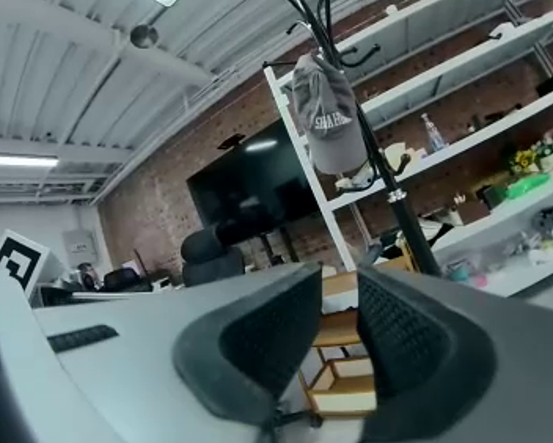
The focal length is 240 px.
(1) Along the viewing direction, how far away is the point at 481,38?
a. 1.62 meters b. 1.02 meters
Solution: b
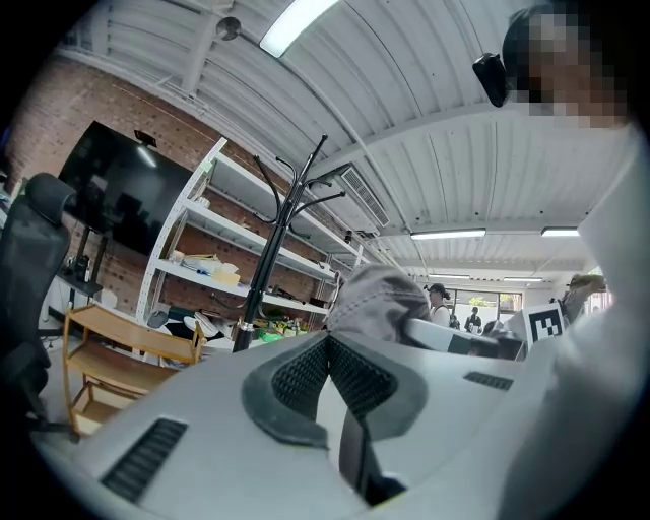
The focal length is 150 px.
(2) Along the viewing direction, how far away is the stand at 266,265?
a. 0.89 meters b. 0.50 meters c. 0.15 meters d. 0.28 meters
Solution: b
